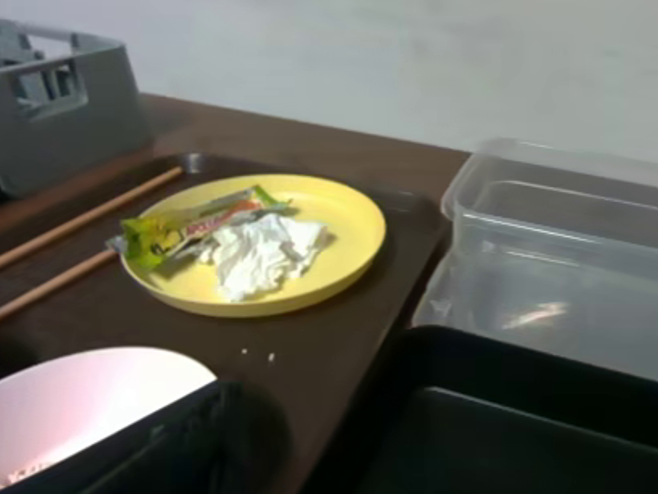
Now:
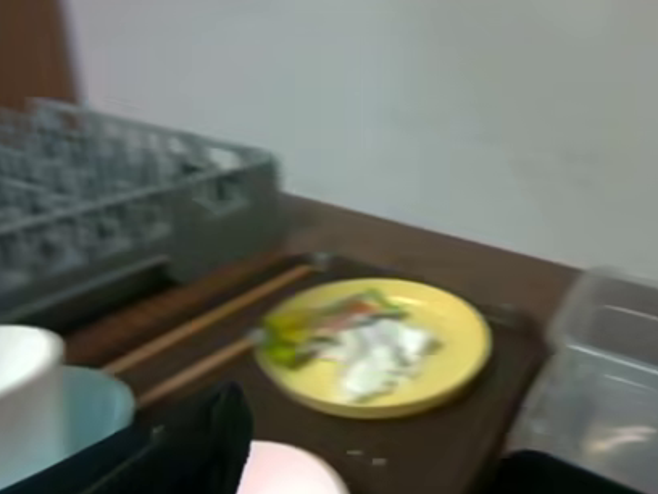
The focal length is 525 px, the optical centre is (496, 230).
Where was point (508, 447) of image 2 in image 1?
[409, 327]
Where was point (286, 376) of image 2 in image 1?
[157, 282]
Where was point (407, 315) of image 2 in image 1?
[295, 210]
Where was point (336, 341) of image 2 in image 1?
[214, 241]
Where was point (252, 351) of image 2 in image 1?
[114, 260]
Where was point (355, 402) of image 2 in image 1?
[240, 301]
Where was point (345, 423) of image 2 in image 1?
[229, 323]
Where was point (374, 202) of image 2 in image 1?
[253, 97]
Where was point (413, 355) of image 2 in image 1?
[304, 250]
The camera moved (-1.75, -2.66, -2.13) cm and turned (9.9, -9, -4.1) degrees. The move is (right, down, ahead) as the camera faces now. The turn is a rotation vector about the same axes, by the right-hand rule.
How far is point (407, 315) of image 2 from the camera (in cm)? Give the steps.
Match in image 1: (295, 210)
Lens distortion: small
Without the rotation = (295, 210) rotated by (-9.9, 9, 4.1) degrees = (383, 289)
Shift in y = 289 - 315 = -26 px
Pixels from centre = 289 - 230 = 59 px
Depth = (focal length × move down - pixels from centre × move ahead) / shift = (525 × (-2.66) - 59 × (-2.13)) / (-26) = (-1396.5 - (-125.67)) / (-26) = -1270.83 / (-26) = 48.9 cm
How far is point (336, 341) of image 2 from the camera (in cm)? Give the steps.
Match in image 1: (214, 241)
Lens distortion: small
Without the rotation = (214, 241) rotated by (-9.9, 9, 4.1) degrees = (306, 313)
Shift in x = 306 - 336 = -30 px
Pixels from centre = 306 - 496 = -190 px
Depth = (focal length × move right - pixels from centre × move ahead) / shift = (525 × (-1.75) - (-190) × (-2.13)) / (-30) = (-918.75 - 404.7) / (-30) = -1323.45 / (-30) = 44.1 cm
